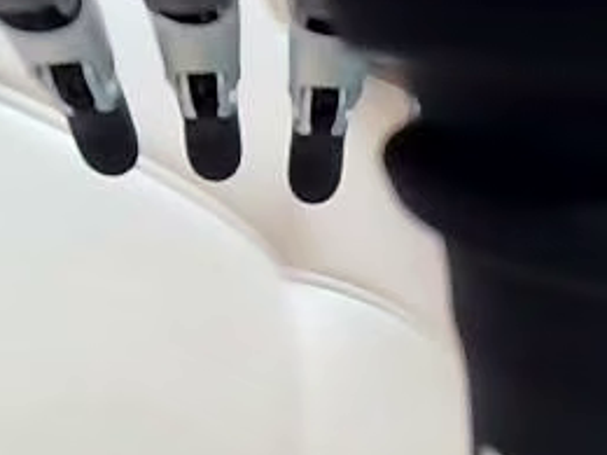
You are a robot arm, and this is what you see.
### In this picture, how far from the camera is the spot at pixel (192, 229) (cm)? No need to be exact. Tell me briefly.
Along the camera's viewing axis, the spot at pixel (192, 229) is 35 cm out.

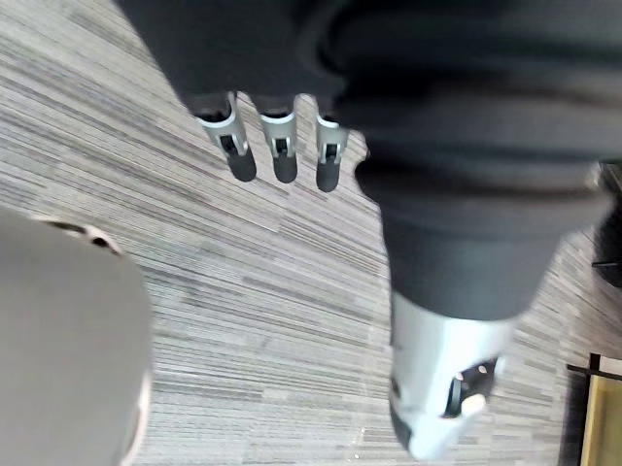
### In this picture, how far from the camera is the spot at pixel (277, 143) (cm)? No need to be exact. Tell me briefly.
Along the camera's viewing axis, the spot at pixel (277, 143) is 16 cm out.

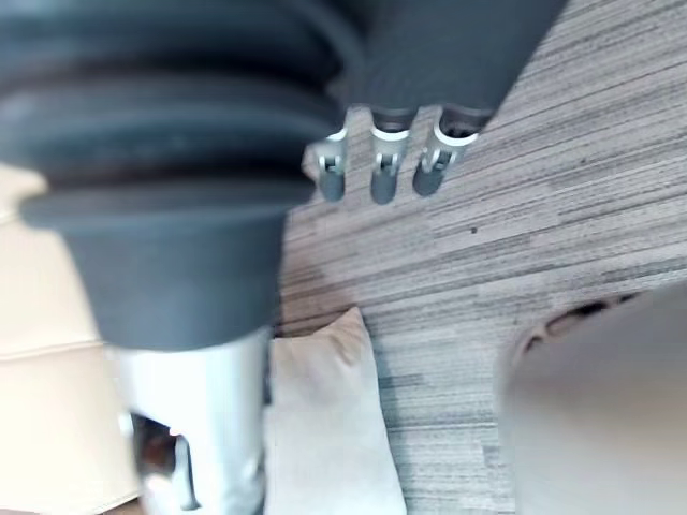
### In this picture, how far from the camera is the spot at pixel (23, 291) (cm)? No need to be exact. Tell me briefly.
Along the camera's viewing axis, the spot at pixel (23, 291) is 38 cm out.

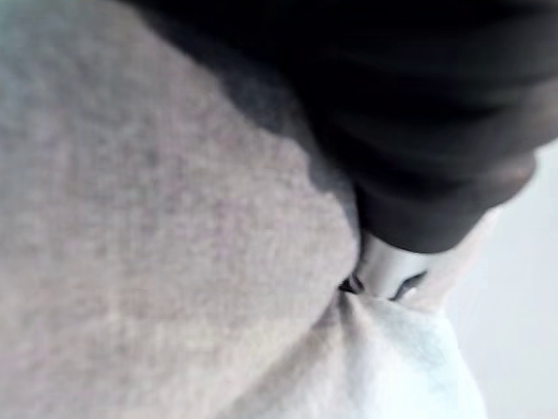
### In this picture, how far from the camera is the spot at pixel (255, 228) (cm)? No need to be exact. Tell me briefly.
Along the camera's viewing axis, the spot at pixel (255, 228) is 7 cm out.

